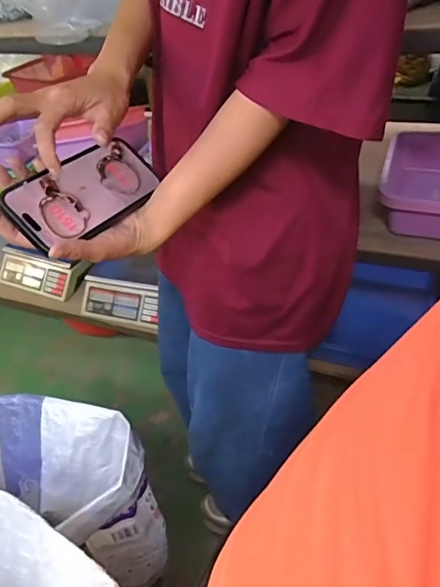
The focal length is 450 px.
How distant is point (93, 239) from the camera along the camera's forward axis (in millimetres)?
386

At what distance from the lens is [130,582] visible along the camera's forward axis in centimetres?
72.3

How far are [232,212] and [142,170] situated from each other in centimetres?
10.3

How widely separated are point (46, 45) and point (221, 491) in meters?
0.887

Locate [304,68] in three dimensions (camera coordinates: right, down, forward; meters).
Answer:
(0.065, -0.176, 0.353)

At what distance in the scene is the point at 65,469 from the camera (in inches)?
26.20

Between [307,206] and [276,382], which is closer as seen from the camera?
[307,206]

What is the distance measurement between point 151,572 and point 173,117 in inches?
27.15

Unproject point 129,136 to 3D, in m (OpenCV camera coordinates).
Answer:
(-0.221, -0.380, 1.075)

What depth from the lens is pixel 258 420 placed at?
2.255 feet

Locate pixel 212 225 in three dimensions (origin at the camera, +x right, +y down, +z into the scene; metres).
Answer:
(-0.010, -0.076, 0.503)

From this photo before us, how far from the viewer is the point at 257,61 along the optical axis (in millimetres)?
370

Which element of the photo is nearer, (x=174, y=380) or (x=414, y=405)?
(x=414, y=405)

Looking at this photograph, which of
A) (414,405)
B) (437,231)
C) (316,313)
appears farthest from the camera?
(437,231)

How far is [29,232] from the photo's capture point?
14.35 inches

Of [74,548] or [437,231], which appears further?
[437,231]

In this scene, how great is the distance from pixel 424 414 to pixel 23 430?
684mm

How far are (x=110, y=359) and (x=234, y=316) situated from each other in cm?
93.6

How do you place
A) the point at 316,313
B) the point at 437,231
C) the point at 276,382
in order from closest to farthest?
1. the point at 316,313
2. the point at 276,382
3. the point at 437,231

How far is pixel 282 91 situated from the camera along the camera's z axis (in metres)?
0.362

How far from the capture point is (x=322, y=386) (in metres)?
1.207

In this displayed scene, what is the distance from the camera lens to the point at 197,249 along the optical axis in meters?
0.531

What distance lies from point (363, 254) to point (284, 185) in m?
0.427
